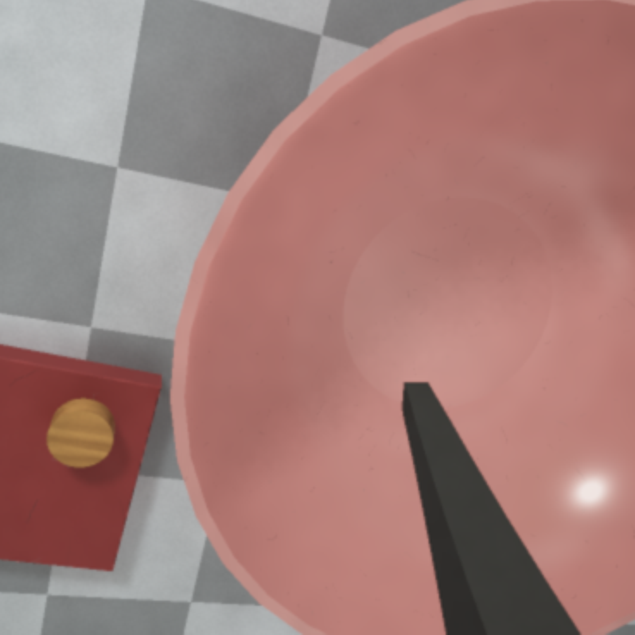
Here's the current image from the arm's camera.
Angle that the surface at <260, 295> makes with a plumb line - 45°
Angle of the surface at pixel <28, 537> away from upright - 90°
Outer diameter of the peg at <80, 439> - 0.7 inches
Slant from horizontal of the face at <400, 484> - 38°
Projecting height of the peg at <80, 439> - 0.3 inches
